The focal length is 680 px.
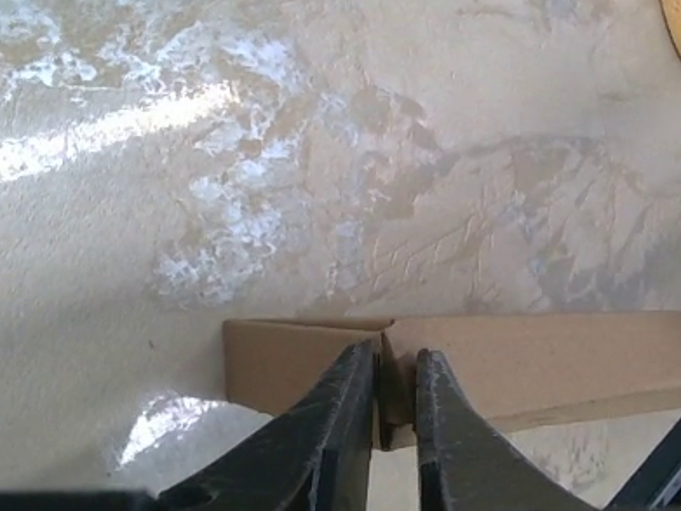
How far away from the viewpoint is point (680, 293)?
35.6 cm

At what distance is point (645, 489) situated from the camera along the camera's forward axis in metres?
0.328

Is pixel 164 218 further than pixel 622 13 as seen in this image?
No

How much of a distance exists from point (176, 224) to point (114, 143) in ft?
0.094

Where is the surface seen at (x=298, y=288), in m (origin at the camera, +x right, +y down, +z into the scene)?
(-0.013, 0.011, 0.232)

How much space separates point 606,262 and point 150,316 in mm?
220

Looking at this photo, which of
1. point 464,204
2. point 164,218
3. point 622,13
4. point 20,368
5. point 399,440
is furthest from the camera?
point 622,13

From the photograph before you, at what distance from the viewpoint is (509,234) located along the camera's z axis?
11.32 inches

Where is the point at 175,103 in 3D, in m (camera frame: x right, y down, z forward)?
(-0.050, -0.046, 0.214)

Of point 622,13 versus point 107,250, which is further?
point 622,13

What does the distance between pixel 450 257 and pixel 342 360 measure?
0.463ft

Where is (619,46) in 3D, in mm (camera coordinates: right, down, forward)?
(146, -110, 339)

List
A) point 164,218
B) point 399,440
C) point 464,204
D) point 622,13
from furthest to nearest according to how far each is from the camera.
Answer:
point 622,13 → point 464,204 → point 164,218 → point 399,440

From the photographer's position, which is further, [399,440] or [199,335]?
[199,335]

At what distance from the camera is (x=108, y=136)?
0.204m

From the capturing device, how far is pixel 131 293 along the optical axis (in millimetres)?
204

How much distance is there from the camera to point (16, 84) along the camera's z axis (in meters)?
0.193

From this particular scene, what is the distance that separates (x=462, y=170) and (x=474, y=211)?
1.8 cm

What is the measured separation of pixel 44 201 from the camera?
0.194 metres

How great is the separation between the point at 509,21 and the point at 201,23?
14.5 cm

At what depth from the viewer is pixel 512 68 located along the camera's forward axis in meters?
0.295

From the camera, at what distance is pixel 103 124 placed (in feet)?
0.667
